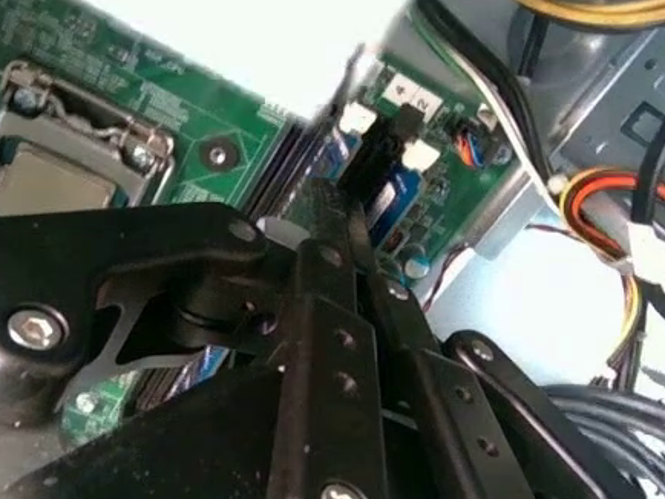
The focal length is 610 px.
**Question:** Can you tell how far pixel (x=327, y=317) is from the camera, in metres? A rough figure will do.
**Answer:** About 0.10 m.

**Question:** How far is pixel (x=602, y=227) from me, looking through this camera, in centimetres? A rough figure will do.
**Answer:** Estimated at 18 cm.

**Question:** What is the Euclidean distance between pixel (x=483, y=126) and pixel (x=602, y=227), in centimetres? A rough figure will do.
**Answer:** Best guess: 4 cm.

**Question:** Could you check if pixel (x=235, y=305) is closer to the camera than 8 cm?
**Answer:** No.

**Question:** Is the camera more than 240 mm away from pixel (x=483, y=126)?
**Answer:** No.

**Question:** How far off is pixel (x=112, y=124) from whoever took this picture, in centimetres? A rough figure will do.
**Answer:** Depth: 17 cm.

